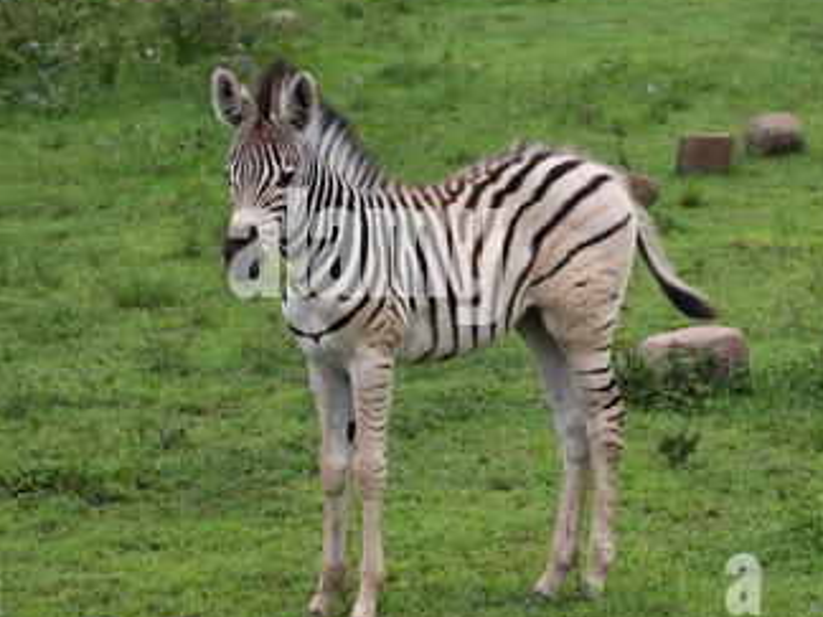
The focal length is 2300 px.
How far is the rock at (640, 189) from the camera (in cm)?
1489.8
